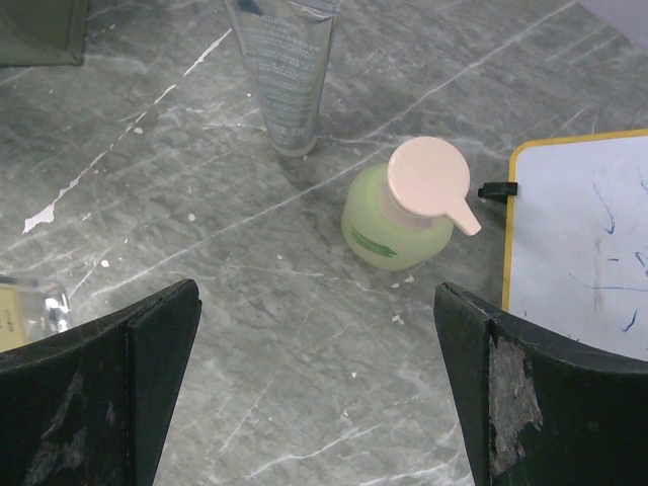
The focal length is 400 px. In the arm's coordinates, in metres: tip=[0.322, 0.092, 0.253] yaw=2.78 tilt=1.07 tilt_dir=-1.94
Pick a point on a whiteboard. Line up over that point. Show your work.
Whiteboard: pixel (577, 232)
Spot straight below the gripper: (321, 304)
Error right in the image ≈ 0.228 m
Error up in the image ≈ 0.064 m
Image right, in the arm's axes = (cos(yaw), sin(yaw)) = (cos(2.78), sin(2.78)) = (-0.935, 0.354)
Image up, in the arm's axes = (-sin(yaw), cos(yaw)) = (-0.354, -0.935)
Move = error right * image right + error up * image up = 0.228 * (-0.935, 0.354) + 0.064 * (-0.354, -0.935) = (-0.236, 0.021) m
Goal = tip + move = (0.322, 0.092) + (-0.236, 0.021) = (0.086, 0.113) m
Distance to move = sqrt((-0.236)^2 + 0.021^2) = 0.237 m
Already lined up (within 0.02 m)? 0.237 >= 0.02, so no
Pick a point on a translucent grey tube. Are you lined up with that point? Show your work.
Translucent grey tube: pixel (285, 35)
Spot straight below the gripper: (321, 304)
Error right in the image ≈ -0.026 m
Error up in the image ≈ 0.167 m
Image right, in the arm's axes = (cos(yaw), sin(yaw)) = (cos(2.78), sin(2.78)) = (-0.935, 0.354)
Image up, in the arm's axes = (-sin(yaw), cos(yaw)) = (-0.354, -0.935)
Move = error right * image right + error up * image up = -0.026 * (-0.935, 0.354) + 0.167 * (-0.354, -0.935) = (-0.035, -0.165) m
Goal = tip + move = (0.322, 0.092) + (-0.035, -0.165) = (0.287, -0.073) m
Distance to move = sqrt((-0.035)^2 + (-0.165)^2) = 0.169 m
Lined up (within 0.02 m)? 0.169 >= 0.02, so no
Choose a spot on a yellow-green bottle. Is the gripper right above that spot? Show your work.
Yellow-green bottle: pixel (406, 203)
Spot straight below the gripper: (321, 304)
Error right in the image ≈ 0.047 m
Error up in the image ≈ 0.052 m
Image right, in the arm's axes = (cos(yaw), sin(yaw)) = (cos(2.78), sin(2.78)) = (-0.935, 0.354)
Image up, in the arm's axes = (-sin(yaw), cos(yaw)) = (-0.354, -0.935)
Move = error right * image right + error up * image up = 0.047 * (-0.935, 0.354) + 0.052 * (-0.354, -0.935) = (-0.062, -0.032) m
Goal = tip + move = (0.322, 0.092) + (-0.062, -0.032) = (0.260, 0.060) m
Distance to move = sqrt((-0.062)^2 + (-0.032)^2) = 0.070 m
Lined up (within 0.02 m)? 0.070 >= 0.02, so no
